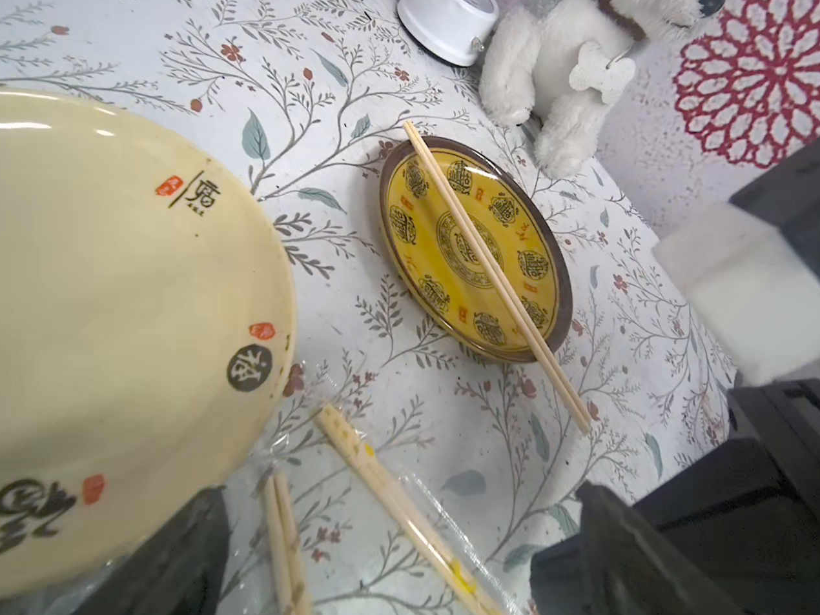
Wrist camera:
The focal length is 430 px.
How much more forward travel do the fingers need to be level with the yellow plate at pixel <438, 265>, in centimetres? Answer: About 17.9 cm, forward only.
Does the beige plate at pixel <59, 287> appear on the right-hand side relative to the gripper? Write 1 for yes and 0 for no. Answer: 0
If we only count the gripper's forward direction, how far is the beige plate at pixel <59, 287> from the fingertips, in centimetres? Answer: Around 6.4 cm to go.
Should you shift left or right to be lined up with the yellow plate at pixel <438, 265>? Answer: Going by the photo, right.
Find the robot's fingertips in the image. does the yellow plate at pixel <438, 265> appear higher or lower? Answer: In the image, the yellow plate at pixel <438, 265> appears higher than the robot's fingertips.
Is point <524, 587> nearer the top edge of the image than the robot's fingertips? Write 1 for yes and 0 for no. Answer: 0.
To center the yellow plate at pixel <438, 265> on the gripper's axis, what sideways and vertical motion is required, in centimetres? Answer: You'd move 1.4 cm to the right and 3.6 cm down.
